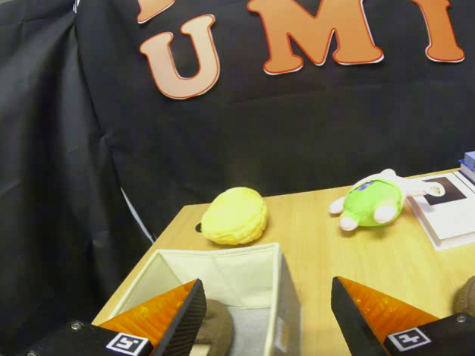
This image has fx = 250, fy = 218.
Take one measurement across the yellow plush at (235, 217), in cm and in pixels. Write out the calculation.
True size ≈ 14.2 cm
Edges: (210, 203), (262, 233)
Size in the image = sqrt((262 - 210)^2 + (233 - 203)^2) = 60 px
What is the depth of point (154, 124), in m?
0.84
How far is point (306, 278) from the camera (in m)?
0.42
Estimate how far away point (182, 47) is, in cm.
68.5
